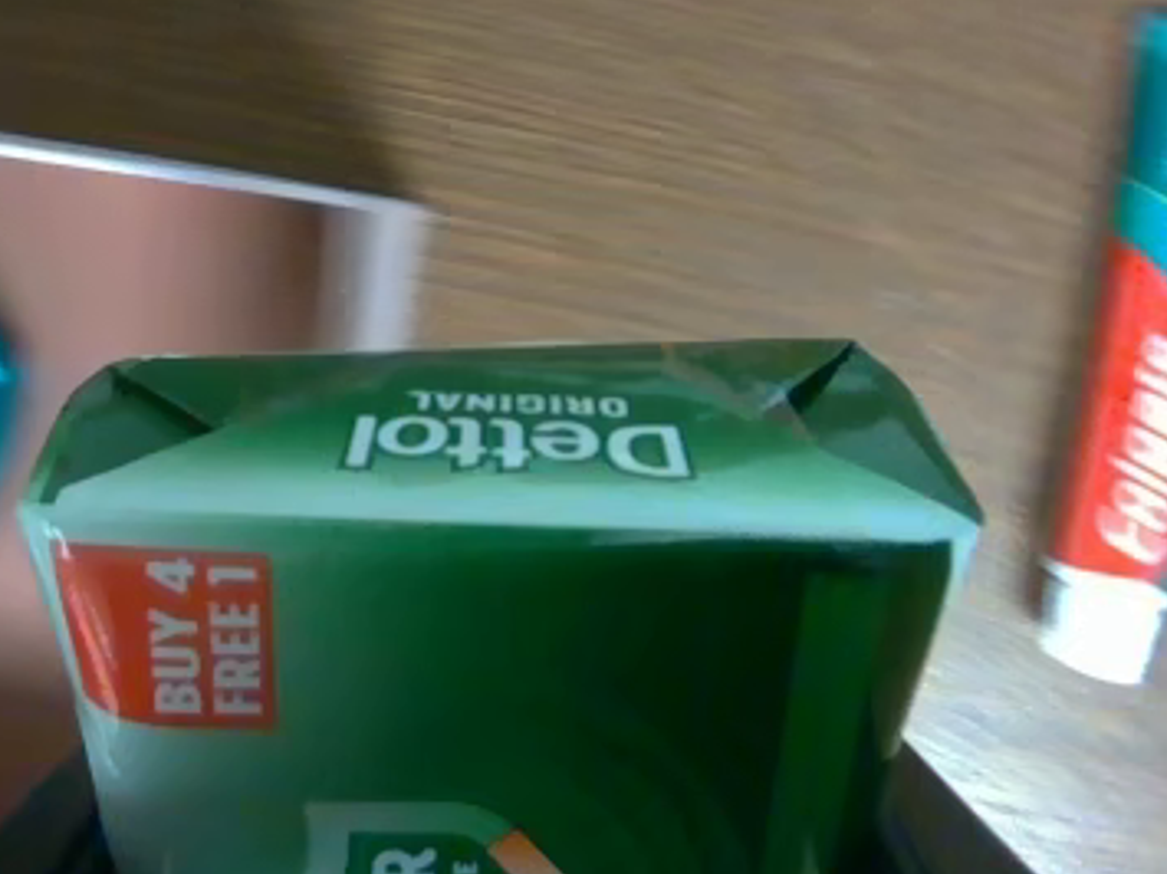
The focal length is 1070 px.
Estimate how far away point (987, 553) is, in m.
0.255
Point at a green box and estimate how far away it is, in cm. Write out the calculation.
Pixel: (498, 599)
Opposite edges: (64, 644), (925, 644)
Apparent size = 925 − 64 = 861 px
Real size ≈ 4.8 cm
Distance = focal length × real size / apparent size = 1070 × 4.8 / 861 = 6.0 cm
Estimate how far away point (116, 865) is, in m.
0.069
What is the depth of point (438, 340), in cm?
25.7
